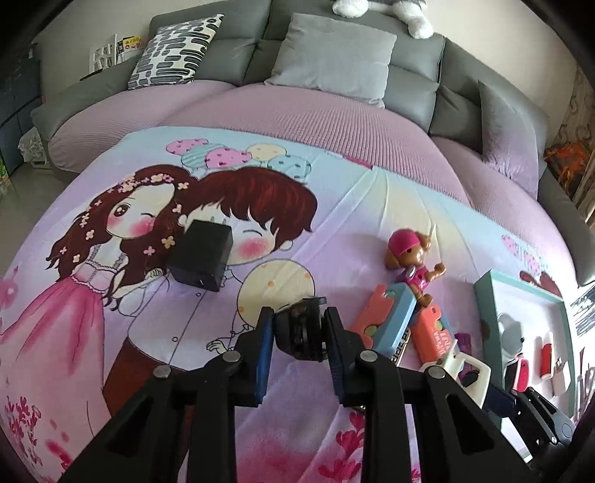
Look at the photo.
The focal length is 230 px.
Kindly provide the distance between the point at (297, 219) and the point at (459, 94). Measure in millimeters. roughly 1030 millimetres
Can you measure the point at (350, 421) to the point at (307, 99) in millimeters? roughly 669 millimetres
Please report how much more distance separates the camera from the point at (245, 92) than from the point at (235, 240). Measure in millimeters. roughly 327 millimetres
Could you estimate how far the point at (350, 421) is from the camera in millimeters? roughly 129 millimetres
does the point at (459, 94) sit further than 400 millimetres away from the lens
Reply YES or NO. YES
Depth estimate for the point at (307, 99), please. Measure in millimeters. roughly 517 millimetres
